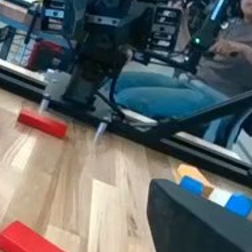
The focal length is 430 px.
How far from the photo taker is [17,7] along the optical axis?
172.0 cm

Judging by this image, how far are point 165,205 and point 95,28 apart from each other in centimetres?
54.5

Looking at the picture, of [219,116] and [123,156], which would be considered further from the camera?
[219,116]

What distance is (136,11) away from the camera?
0.59 metres

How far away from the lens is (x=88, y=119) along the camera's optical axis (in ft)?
2.43

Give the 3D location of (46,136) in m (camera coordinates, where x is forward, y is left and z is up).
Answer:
(0.621, 0.117, -0.016)

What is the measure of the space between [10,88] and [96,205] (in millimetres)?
319

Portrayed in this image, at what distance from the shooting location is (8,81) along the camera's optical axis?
728 mm

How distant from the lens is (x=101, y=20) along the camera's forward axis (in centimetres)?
59.9

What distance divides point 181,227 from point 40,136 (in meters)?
0.54

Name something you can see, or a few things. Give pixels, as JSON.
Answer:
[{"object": "person", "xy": [248, 30]}]

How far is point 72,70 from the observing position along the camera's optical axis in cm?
75.4

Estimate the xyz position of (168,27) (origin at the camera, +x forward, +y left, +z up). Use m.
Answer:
(0.602, -0.053, 0.131)

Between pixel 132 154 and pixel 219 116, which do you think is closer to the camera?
pixel 132 154

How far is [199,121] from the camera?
2.520ft

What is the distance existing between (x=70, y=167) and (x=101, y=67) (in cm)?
22.4

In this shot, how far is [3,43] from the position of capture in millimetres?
2478
